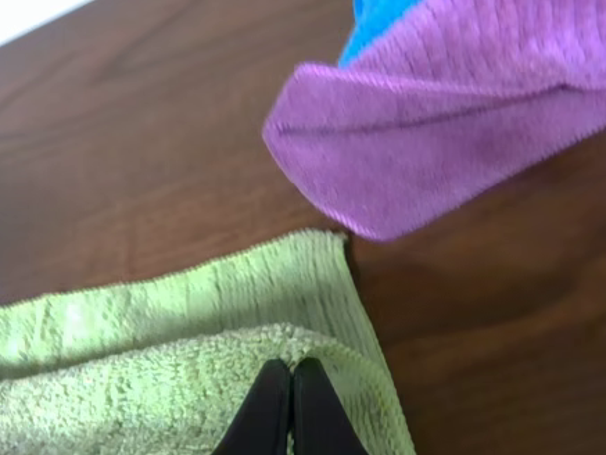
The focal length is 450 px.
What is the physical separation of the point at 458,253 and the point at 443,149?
0.038 m

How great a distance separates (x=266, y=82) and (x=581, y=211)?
0.525ft

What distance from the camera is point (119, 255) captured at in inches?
8.42

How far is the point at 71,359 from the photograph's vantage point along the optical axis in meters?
0.191

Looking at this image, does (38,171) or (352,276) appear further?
(38,171)

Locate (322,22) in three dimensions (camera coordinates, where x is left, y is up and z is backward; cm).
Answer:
(-1.1, 11.4, -25.0)

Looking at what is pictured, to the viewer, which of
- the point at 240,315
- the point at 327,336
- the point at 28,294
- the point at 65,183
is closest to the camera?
the point at 327,336

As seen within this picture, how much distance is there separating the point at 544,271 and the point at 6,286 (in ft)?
0.813

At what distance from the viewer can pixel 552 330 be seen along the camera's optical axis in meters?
0.144

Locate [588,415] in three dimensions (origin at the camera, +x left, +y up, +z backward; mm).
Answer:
(-82, -54, -131)

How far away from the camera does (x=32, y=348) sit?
0.659ft

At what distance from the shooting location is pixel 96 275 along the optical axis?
0.213 m

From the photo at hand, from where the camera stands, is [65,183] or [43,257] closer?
[43,257]

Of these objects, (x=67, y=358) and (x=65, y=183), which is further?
(x=65, y=183)

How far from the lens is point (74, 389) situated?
176 mm

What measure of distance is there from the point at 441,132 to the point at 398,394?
0.302ft

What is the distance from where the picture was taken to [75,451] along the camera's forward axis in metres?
0.164

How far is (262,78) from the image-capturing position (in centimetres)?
24.3

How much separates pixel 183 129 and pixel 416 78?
133 mm

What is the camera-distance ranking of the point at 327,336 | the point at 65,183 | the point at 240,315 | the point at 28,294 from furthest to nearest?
the point at 65,183, the point at 28,294, the point at 240,315, the point at 327,336

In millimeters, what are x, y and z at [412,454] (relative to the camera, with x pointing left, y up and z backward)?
(-33, -70, -138)

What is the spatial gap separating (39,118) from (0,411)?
7.65 inches

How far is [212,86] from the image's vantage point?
253 millimetres
